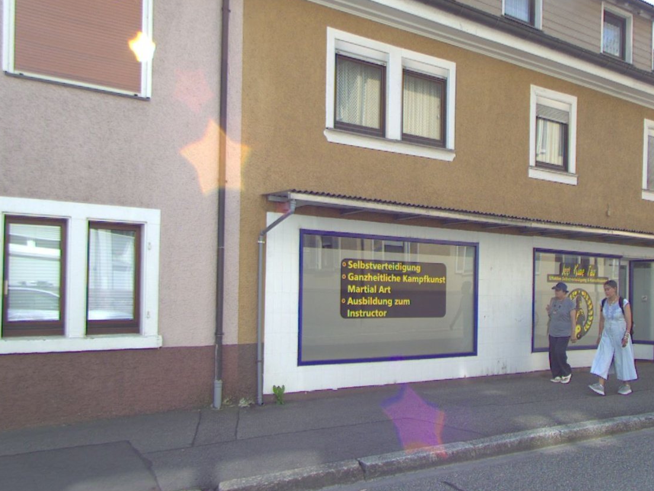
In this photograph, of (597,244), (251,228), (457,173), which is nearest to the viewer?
(251,228)

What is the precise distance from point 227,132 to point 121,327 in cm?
255

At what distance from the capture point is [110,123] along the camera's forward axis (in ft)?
21.5

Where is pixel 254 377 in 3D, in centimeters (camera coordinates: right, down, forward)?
(-90, 157, 719)

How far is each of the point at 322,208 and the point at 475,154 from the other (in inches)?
118

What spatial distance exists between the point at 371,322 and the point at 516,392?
2.25 metres

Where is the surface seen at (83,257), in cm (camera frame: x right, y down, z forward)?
(-270, 13, 653)

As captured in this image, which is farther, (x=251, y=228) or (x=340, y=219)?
(x=340, y=219)

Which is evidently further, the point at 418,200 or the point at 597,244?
the point at 597,244

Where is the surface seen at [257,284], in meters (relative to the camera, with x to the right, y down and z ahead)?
(-0.87, 0.47, 7.36)

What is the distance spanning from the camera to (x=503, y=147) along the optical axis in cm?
971

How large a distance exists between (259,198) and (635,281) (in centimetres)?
883

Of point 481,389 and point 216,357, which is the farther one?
point 481,389

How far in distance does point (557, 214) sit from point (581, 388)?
10.3 ft

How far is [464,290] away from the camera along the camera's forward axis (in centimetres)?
932

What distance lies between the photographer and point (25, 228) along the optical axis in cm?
628

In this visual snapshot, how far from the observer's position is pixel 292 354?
7564mm

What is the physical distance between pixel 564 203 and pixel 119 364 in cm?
798

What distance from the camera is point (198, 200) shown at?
276 inches

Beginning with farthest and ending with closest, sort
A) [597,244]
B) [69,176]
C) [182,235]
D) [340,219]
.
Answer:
[597,244] > [340,219] > [182,235] > [69,176]

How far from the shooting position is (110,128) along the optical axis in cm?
653

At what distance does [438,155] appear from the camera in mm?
8940

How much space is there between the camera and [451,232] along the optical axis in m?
9.03
